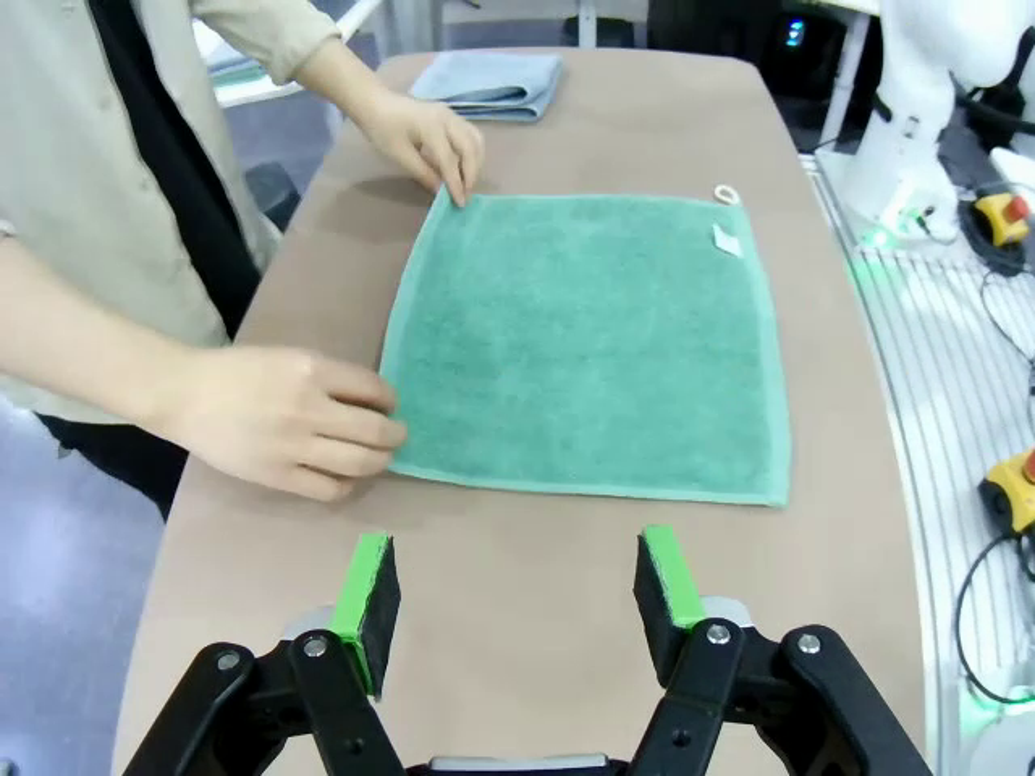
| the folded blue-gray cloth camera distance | 28.0 inches |
